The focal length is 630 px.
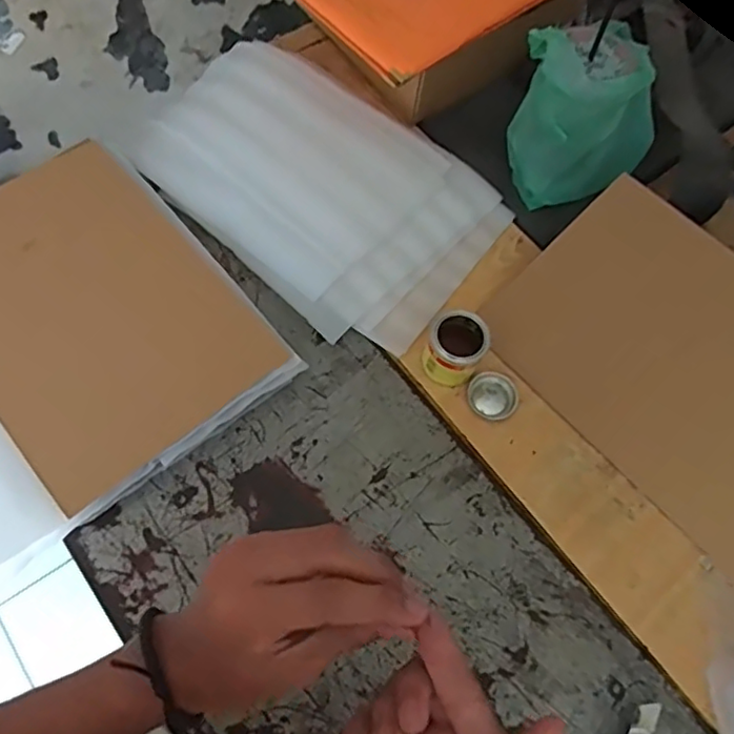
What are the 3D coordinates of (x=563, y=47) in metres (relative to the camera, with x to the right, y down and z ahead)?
(0.188, -0.306, 0.607)

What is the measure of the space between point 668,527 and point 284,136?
559 mm

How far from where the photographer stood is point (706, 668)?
54.3cm

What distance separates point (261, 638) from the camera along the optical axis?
267 mm

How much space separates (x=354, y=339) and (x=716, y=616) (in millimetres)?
420

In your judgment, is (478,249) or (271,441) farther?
(478,249)

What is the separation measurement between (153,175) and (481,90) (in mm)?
423

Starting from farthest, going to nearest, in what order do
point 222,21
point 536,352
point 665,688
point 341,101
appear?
point 222,21 > point 341,101 > point 536,352 > point 665,688

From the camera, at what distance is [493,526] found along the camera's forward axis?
58.8 centimetres

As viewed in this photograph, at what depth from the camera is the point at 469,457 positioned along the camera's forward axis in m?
0.613

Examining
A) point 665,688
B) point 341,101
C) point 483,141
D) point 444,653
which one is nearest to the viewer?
point 444,653

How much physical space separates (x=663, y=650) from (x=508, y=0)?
67.1 cm

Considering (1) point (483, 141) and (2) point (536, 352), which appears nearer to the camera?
(2) point (536, 352)

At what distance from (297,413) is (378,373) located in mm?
92

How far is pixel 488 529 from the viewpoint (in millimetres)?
587

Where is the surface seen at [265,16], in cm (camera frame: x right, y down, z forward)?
(-20.7, -71.7, 129.2)

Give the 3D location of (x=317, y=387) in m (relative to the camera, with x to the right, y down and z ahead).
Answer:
(-0.050, 0.021, 0.634)

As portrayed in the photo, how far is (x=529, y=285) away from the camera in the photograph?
65.0 centimetres

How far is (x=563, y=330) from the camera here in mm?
639

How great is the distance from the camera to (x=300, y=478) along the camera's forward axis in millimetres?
595

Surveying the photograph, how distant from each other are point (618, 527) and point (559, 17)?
555 mm

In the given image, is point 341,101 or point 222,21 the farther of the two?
point 222,21

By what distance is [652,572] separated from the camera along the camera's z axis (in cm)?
57.4
